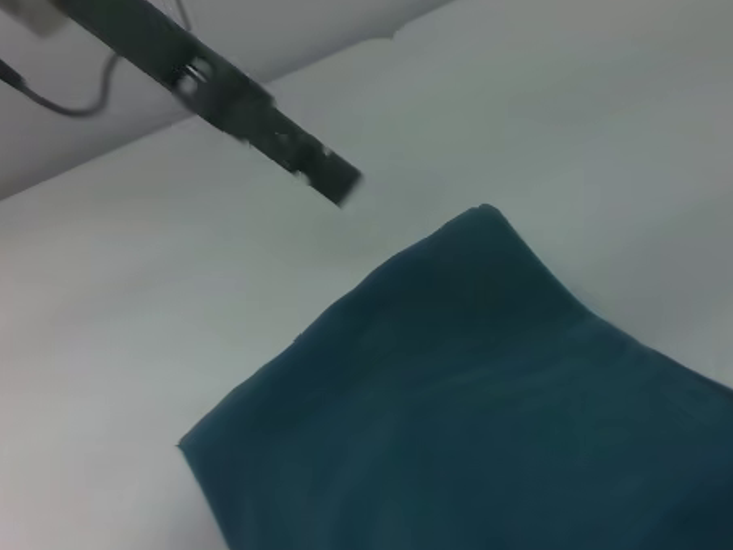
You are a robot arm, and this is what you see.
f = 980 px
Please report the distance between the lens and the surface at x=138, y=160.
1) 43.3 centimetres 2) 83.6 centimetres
2
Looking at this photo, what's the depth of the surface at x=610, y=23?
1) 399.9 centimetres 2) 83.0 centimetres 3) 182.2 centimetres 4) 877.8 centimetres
2
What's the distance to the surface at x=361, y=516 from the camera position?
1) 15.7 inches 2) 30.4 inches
1
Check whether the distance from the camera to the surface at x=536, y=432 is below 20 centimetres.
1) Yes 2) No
2
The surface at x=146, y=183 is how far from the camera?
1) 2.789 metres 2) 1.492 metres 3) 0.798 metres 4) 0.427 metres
3
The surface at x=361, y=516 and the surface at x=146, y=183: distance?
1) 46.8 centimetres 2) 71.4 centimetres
1
